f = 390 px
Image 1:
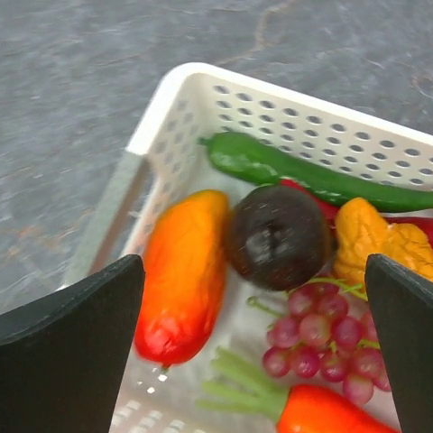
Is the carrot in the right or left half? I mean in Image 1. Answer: Right.
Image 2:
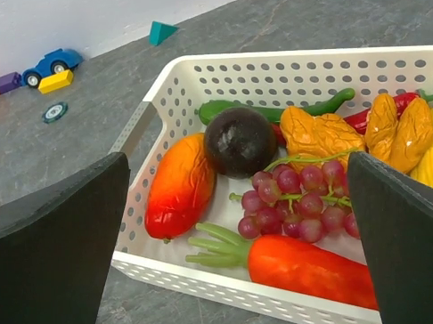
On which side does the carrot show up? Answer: Right.
